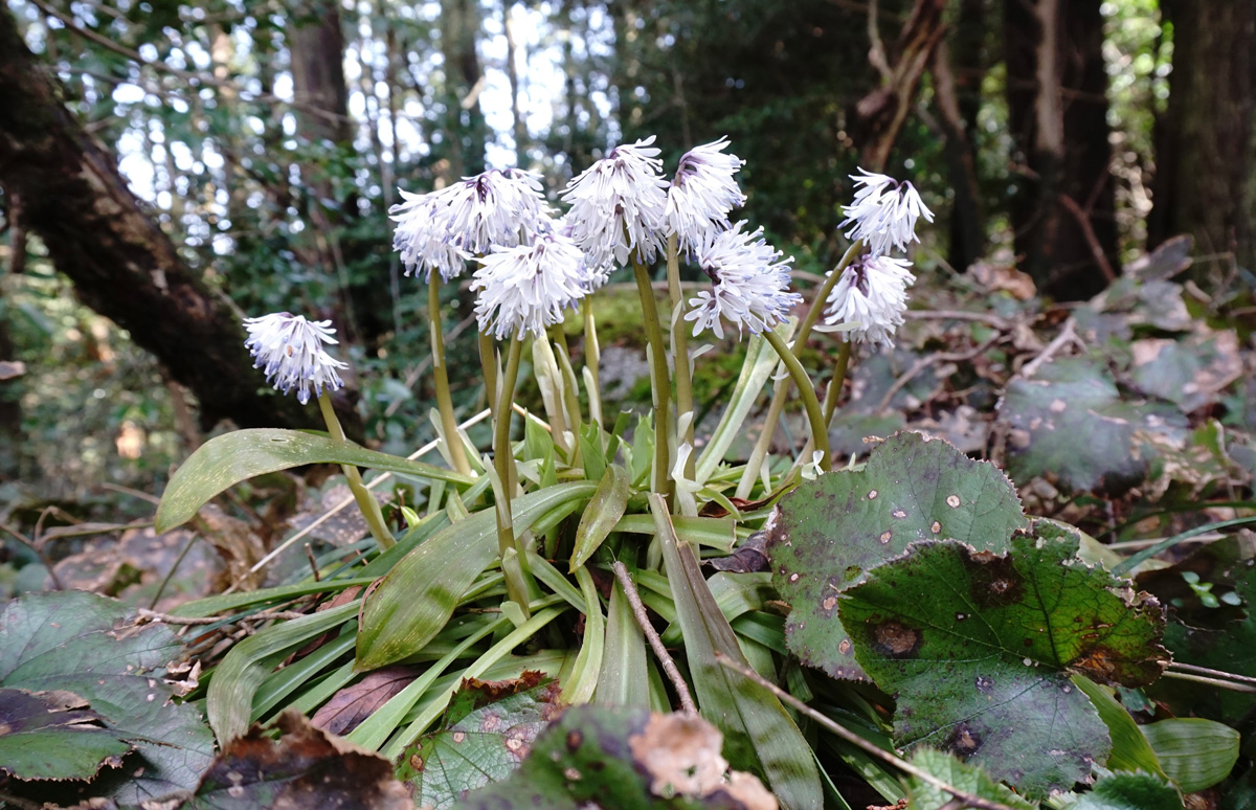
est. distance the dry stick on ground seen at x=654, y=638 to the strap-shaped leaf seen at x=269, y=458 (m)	0.122
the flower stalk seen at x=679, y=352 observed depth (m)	0.266
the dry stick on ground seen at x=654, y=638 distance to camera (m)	0.222
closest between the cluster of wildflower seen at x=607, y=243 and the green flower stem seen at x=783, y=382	cluster of wildflower
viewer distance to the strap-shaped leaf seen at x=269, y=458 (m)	0.240
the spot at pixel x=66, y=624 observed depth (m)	0.248
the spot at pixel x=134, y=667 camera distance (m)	0.234
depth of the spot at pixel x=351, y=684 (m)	0.252
